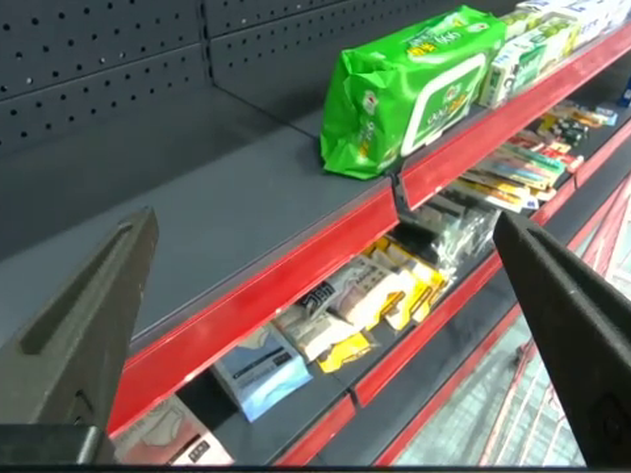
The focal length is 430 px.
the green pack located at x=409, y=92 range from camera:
356 mm
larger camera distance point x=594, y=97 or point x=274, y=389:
point x=594, y=97
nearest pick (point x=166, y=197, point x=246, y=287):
point x=246, y=287
